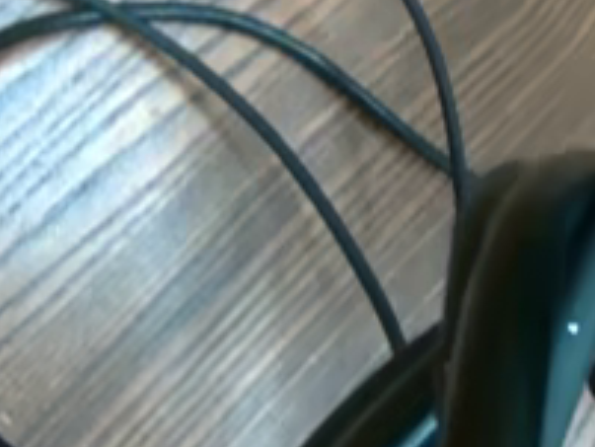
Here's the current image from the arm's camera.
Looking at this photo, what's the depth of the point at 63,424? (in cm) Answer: 26.0 centimetres.
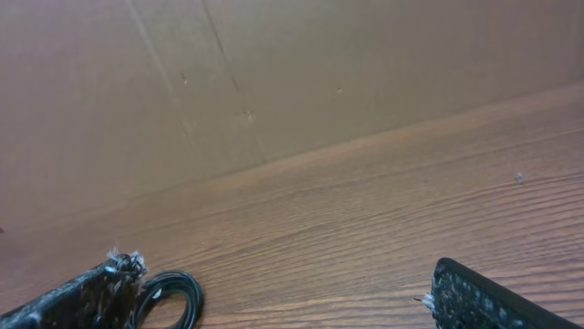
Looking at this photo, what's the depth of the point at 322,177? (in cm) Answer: 52.1 centimetres.
